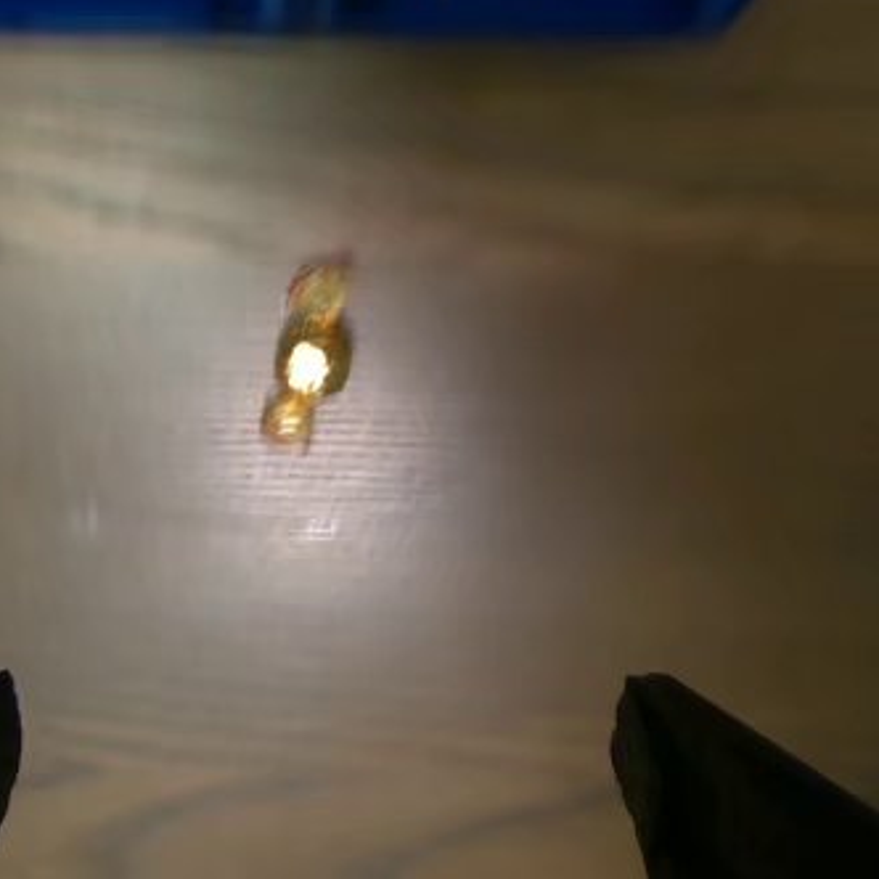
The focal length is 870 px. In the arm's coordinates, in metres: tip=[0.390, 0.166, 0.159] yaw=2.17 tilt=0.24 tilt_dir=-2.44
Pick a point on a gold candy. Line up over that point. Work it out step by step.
Gold candy: at (308, 382)
Spot straight below the gripper: (349, 367)
Gap right in the picture: about -0.012 m
Gap up in the picture: about -0.004 m
Picture right, in the arm's axes = (cos(yaw), sin(yaw)) = (cos(2.17), sin(2.17)) = (-0.564, 0.826)
Picture up, in the arm's axes = (-sin(yaw), cos(yaw)) = (-0.826, -0.564)
Move = gap right * picture right + gap up * picture up = -0.012 * (-0.564, 0.826) + (-0.004) * (-0.826, -0.564) = (0.010, -0.008) m
Goal = tip + move = (0.390, 0.166) + (0.010, -0.008) = (0.400, 0.158) m
Length of the move = sqrt(0.010^2 + (-0.008)^2) = 0.013 m
Lined up already (within 0.02 m)? 0.013 < 0.02, so yes
